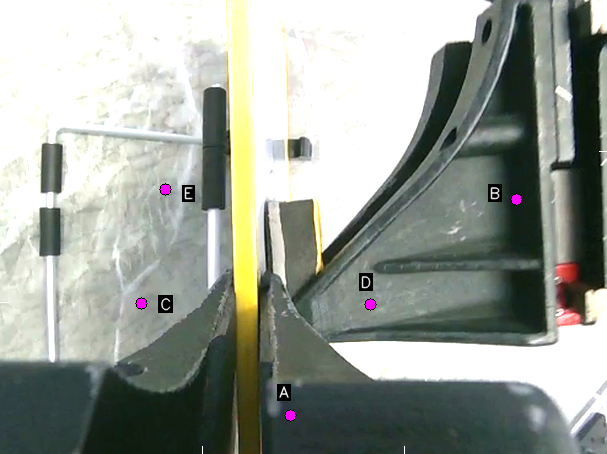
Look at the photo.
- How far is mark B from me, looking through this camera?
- 0.148 m
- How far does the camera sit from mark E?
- 0.296 m
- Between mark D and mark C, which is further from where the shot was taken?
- Mark C
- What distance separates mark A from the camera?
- 0.032 m
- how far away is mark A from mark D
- 0.128 m
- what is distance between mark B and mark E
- 0.212 m
